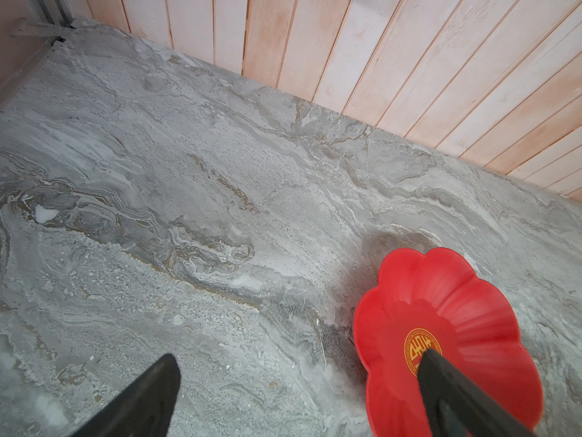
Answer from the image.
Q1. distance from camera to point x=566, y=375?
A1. 364 millimetres

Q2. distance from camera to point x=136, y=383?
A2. 77 millimetres

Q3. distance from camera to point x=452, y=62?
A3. 396 millimetres

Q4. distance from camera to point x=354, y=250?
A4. 352 millimetres

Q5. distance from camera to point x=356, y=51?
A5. 403 millimetres

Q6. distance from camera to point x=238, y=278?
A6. 296 millimetres

